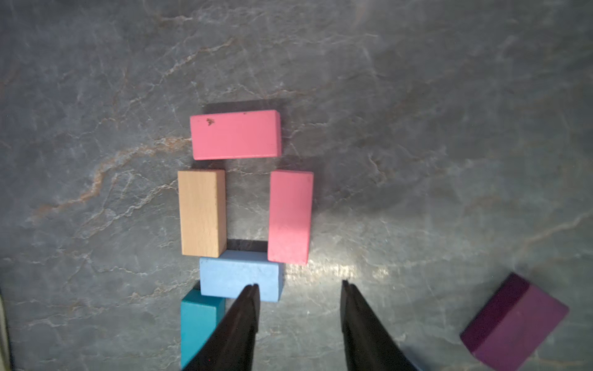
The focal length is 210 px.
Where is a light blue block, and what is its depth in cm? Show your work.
Position in the image: (238, 275)
Edges: (199, 272), (283, 278)
Apparent size = sqrt((283 - 199)**2 + (278 - 272)**2) = 84 px
True size ~ 6.3 cm
Depth = focal length * true size / apparent size = 210 * 6.3 / 84 = 15.8 cm
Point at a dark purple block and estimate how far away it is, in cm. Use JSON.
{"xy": [513, 324], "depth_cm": 13.5}
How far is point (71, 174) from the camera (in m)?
0.174
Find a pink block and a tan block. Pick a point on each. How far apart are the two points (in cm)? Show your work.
Pink block: pixel (235, 134), depth ~ 14.1 cm
Tan block: pixel (201, 212), depth ~ 15.1 cm
Gap across the image ~ 5.8 cm
Depth gap = 15.1 - 14.1 = 1.0 cm
Total distance = sqrt(gap across the image**2 + depth gap**2) = sqrt(5.8**2 + 1.0**2) = 5.9 cm
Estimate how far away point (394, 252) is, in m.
0.152
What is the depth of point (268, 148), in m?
0.139
